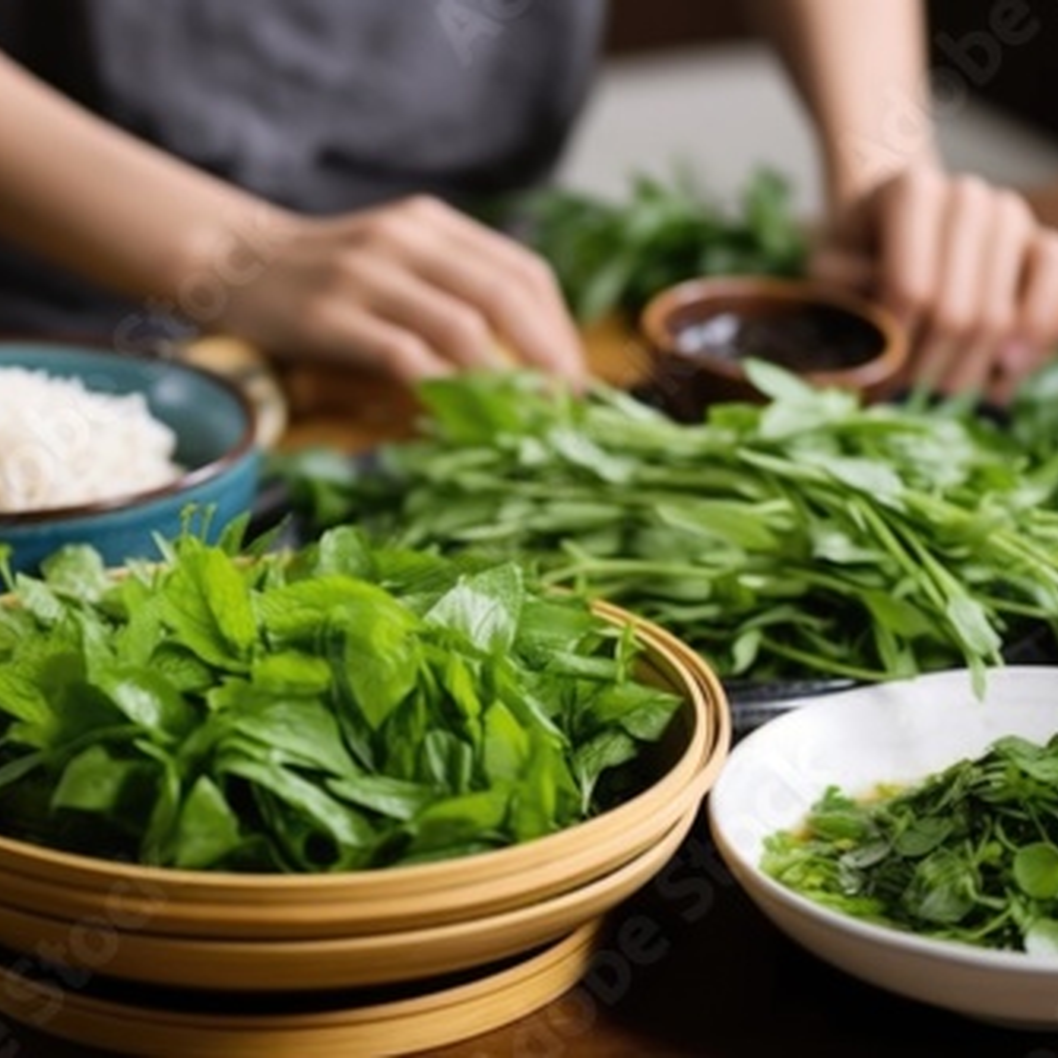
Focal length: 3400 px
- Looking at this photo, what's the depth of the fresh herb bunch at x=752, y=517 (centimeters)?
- 114.1 centimeters
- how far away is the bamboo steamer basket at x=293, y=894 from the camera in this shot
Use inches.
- 37.3 inches
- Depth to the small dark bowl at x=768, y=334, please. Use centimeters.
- 139.2 centimeters
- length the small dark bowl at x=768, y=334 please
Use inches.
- 4.2 inches
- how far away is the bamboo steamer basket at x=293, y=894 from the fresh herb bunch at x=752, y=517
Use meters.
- 0.260 meters
